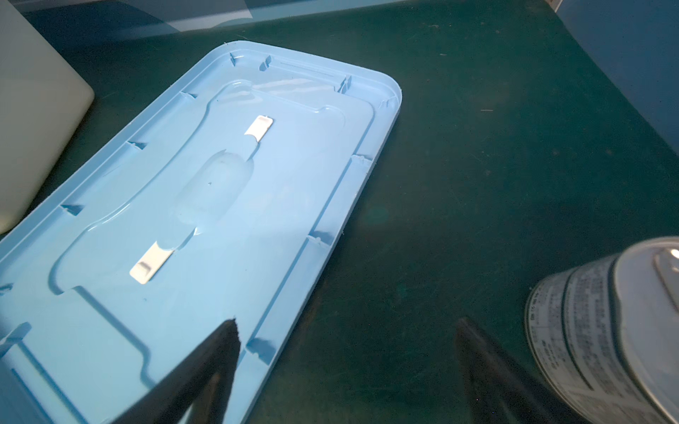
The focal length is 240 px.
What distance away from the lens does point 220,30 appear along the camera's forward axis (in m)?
0.35

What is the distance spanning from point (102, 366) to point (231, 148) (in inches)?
6.69

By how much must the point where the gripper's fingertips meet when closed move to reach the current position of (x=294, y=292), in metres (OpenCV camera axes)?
(-0.031, 0.012, 0.066)

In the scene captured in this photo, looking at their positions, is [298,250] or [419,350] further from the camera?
[298,250]

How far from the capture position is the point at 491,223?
0.17m

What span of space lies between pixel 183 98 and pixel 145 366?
0.786ft

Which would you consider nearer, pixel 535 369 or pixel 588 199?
pixel 535 369

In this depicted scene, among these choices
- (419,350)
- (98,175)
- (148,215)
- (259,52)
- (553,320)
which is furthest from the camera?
(259,52)

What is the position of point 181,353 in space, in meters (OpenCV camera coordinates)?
(-0.102, 0.096, 0.151)

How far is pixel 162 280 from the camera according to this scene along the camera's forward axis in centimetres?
17.5

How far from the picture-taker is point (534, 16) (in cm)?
28.6

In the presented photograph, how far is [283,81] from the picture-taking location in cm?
26.7

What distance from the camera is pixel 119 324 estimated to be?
0.16 m

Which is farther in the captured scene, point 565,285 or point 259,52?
point 259,52

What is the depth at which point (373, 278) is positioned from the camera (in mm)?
164

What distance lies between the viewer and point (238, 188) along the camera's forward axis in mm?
206

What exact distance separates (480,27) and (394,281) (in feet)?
1.00

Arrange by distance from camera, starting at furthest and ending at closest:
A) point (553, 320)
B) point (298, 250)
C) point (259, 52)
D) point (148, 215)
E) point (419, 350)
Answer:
point (259, 52), point (148, 215), point (298, 250), point (419, 350), point (553, 320)

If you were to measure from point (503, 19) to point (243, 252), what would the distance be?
379 mm

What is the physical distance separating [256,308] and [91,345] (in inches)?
4.44

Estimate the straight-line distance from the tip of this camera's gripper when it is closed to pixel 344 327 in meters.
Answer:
0.07

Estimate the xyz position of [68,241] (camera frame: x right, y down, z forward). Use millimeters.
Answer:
(-229, 38, 199)

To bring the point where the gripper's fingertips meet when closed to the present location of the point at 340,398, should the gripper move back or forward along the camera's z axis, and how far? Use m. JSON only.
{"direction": "forward", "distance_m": 0.042}

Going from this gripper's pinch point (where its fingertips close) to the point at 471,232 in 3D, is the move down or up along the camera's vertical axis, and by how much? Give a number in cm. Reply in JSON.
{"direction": "up", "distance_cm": 2.4}

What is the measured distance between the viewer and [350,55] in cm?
28.8

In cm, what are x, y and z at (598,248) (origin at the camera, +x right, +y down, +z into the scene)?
(17.1, 3.5, 15.8)

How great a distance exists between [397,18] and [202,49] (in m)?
0.27
